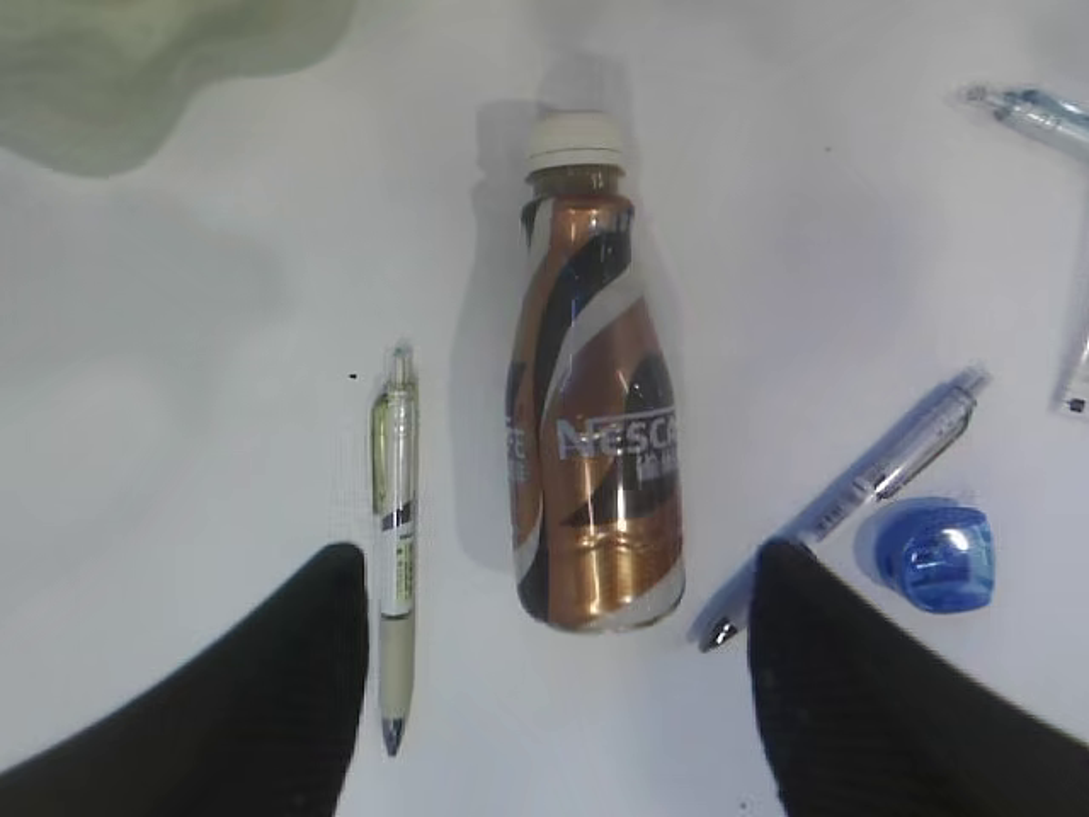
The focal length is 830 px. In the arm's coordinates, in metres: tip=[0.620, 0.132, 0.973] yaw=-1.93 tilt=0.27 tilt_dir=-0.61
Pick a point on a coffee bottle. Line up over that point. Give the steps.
Coffee bottle: at (592, 460)
Going straight down, the gripper lands at: (523, 434)
Error right in the picture ~ 0.020 m
Error up in the picture ~ -0.006 m
Picture right, in the arm's axes = (cos(yaw), sin(yaw)) = (cos(-1.93), sin(-1.93)) = (-0.352, -0.936)
Picture up, in the arm's axes = (-sin(yaw), cos(yaw)) = (0.936, -0.352)
Move = error right * picture right + error up * picture up = 0.020 * (-0.352, -0.936) + (-0.006) * (0.936, -0.352) = (-0.013, -0.017) m
New position = tip + move = (0.620, 0.132) + (-0.013, -0.017) = (0.607, 0.115) m
Length of the move = sqrt((-0.013)**2 + (-0.017)**2) = 0.021 m
Already lined up (within 0.02 m)? 0.021 >= 0.02, so no
